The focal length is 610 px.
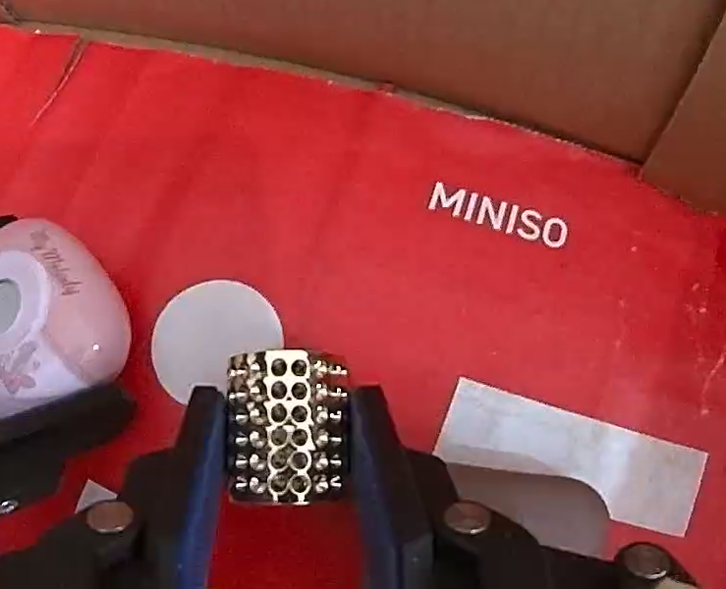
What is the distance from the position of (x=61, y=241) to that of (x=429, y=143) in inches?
3.66

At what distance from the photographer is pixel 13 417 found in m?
0.102

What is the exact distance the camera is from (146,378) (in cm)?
13.7

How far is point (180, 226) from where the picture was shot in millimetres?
147

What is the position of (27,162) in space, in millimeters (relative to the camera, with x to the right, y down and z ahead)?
(-100, -39, 157)

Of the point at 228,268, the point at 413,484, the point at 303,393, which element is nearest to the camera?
the point at 413,484

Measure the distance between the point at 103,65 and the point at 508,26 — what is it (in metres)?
0.123

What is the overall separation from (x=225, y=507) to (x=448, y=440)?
52mm

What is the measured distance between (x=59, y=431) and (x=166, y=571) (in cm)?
5.2

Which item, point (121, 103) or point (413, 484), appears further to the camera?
point (121, 103)

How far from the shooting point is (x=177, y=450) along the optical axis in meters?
0.096

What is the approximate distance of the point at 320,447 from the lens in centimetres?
11.4

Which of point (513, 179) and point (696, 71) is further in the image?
point (513, 179)

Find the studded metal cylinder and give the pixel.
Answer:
(288,428)

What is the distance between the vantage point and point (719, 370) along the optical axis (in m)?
0.128

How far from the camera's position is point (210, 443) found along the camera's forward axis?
0.328 feet

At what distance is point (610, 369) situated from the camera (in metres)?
0.132

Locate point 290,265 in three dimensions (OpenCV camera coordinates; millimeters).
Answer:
(-17, -7, 143)
